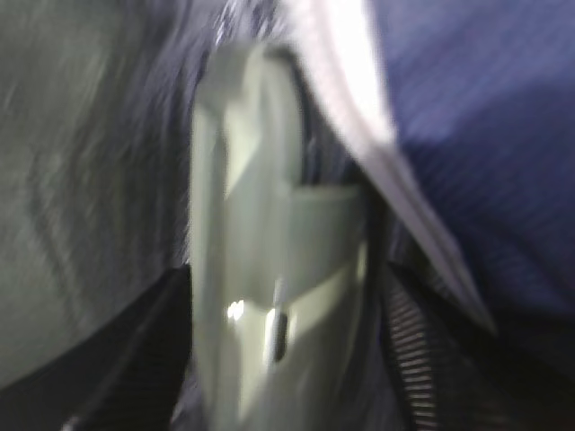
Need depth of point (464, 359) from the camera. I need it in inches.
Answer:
2.9 in
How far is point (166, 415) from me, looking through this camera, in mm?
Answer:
82 mm
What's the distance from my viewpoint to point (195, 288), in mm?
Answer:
104 mm
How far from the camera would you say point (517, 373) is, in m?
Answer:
0.070 m
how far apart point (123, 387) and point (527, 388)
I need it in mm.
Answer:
60 mm
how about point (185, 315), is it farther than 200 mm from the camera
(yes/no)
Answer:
no
